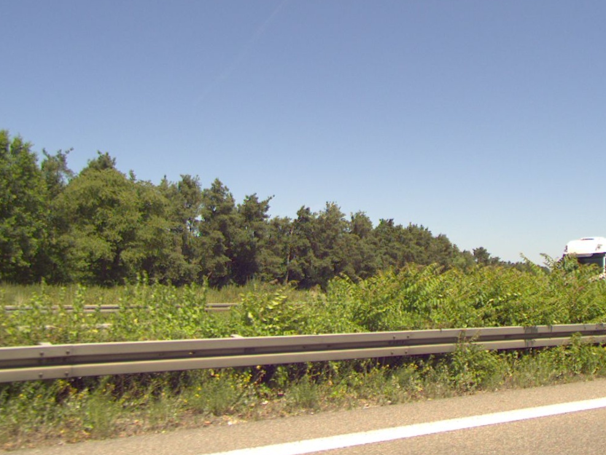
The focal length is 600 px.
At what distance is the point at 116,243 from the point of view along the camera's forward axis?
6446 centimetres

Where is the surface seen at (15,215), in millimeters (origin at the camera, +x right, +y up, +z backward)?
(-27224, 1050, -57731)

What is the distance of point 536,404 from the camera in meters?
6.39

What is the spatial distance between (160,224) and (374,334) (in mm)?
57276

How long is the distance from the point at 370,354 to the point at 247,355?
1929 millimetres

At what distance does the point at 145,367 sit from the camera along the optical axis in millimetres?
5907

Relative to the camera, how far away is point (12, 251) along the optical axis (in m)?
56.4

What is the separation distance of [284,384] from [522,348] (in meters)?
4.21

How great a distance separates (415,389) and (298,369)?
145 cm

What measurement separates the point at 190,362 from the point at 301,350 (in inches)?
52.0

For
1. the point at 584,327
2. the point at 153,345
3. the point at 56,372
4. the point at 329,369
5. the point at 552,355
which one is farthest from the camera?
the point at 584,327

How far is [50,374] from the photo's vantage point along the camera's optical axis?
5.48 m

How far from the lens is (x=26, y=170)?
60743 mm

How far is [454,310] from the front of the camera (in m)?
8.32

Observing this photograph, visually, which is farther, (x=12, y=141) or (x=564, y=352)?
(x=12, y=141)

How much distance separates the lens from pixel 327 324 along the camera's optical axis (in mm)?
7223

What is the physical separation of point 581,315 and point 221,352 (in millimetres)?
6302

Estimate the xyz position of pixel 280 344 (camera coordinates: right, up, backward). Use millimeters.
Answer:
(-250, -1252, -6689)

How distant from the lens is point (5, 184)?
5679 cm

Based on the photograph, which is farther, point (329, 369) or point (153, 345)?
point (329, 369)

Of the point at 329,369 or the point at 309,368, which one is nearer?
the point at 329,369

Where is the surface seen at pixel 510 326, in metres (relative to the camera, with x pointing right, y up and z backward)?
(2.95, -1.34, -8.48)

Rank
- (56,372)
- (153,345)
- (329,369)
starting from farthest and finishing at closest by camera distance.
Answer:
(329,369) > (153,345) > (56,372)
